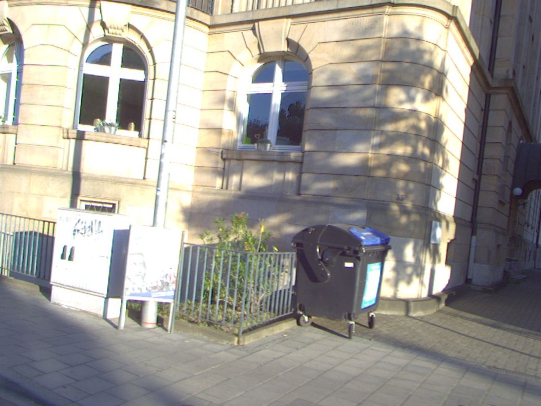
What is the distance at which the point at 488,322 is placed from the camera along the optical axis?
9.31 m

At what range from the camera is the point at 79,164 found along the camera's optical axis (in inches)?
414

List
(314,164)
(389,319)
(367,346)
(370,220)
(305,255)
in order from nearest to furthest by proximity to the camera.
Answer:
(367,346)
(305,255)
(389,319)
(370,220)
(314,164)

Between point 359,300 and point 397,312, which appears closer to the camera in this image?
point 359,300

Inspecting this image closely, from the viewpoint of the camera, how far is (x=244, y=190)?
1067 cm

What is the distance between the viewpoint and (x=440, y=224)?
10093 millimetres

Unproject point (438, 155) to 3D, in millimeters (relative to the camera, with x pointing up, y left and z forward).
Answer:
(853, -3138, 9941)

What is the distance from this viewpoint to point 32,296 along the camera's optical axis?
7.71 m

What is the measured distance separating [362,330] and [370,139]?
11.4 ft

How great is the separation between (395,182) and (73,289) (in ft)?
18.5

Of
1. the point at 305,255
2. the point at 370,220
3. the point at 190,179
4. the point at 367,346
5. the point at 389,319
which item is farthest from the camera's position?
the point at 190,179

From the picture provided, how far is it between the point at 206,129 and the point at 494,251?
804cm

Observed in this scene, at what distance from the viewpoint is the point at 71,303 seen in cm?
709

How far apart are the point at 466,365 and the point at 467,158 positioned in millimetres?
7147

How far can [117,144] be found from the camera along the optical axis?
10.5 metres

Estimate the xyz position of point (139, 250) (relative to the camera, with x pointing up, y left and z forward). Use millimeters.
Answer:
(-562, 1616, 6328)

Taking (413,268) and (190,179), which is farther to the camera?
(190,179)

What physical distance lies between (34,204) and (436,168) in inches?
313

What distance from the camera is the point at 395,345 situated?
690cm

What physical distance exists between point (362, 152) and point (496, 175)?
5681 mm

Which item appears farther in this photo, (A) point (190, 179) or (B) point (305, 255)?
(A) point (190, 179)

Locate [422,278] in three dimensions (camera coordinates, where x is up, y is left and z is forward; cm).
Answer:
(-134, -279, 957)

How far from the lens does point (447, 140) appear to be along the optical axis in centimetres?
1048
